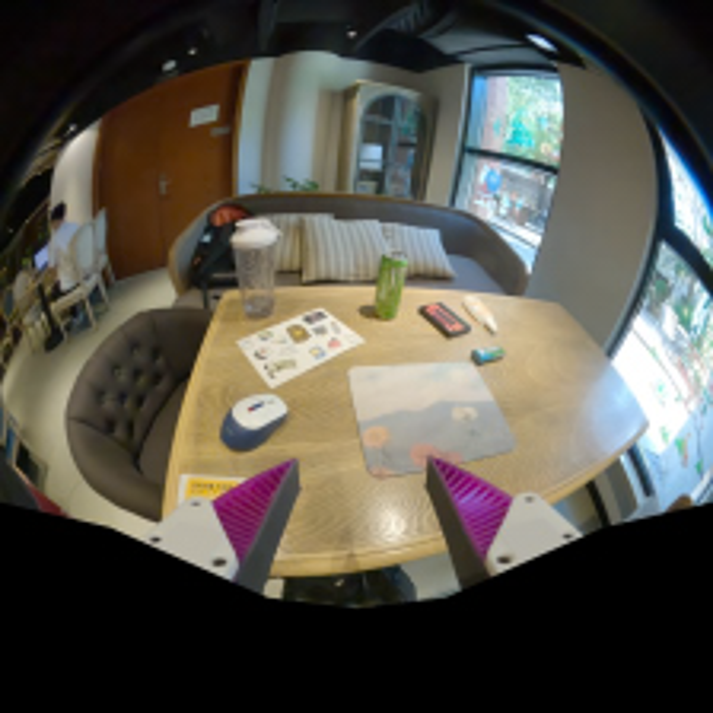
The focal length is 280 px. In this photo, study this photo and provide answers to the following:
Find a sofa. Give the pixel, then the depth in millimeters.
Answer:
(354, 208), 1480 millimeters

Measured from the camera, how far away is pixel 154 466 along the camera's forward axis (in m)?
0.55

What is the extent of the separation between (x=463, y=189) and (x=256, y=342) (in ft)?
8.05

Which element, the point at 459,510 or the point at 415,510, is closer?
the point at 459,510

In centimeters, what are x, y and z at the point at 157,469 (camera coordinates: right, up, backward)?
(-53.4, -30.4, -55.0)

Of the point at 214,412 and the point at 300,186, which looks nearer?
the point at 214,412

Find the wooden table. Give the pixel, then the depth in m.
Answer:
(542,399), 0.480 m

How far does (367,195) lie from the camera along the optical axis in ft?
4.86

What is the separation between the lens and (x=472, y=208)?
2096 millimetres

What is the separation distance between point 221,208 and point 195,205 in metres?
1.61

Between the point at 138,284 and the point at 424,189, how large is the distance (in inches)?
129.16

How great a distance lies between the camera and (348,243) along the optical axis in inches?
51.57

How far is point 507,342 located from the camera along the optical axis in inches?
24.39

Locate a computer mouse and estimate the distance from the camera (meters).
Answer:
(259, 415), 0.366 meters

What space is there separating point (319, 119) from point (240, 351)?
2856 mm

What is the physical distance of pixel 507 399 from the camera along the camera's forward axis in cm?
47.4

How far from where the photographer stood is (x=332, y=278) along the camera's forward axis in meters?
1.25

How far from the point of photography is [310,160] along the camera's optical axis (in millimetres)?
2319

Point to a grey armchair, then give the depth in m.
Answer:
[135,399], 0.596 m

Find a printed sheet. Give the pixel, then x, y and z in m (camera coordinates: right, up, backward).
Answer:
(300, 342), at (-0.112, 0.027, -0.545)

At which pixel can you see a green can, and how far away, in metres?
(389, 288), 0.583 metres

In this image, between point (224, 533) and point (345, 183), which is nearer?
point (224, 533)

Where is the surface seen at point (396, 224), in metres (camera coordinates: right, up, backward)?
(0.231, 0.776, -1.507)
